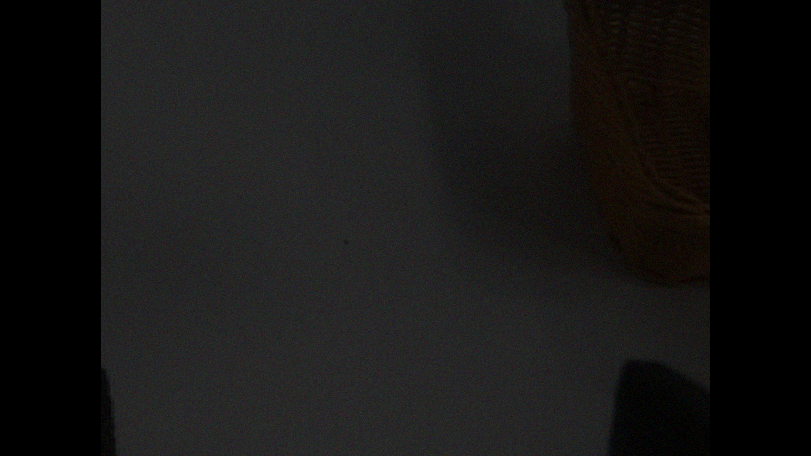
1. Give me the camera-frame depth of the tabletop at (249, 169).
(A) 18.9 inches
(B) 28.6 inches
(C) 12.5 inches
A
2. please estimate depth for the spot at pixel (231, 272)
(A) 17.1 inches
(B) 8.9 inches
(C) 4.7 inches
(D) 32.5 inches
A
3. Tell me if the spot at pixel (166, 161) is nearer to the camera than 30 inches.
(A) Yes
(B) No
A
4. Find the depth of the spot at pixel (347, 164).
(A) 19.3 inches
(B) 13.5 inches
A
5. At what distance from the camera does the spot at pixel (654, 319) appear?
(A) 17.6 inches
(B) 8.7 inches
A
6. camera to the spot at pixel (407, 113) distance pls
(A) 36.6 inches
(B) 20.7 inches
B
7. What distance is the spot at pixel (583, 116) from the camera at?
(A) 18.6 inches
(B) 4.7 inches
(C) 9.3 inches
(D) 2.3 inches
A
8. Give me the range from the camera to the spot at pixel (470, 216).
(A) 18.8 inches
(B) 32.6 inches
A
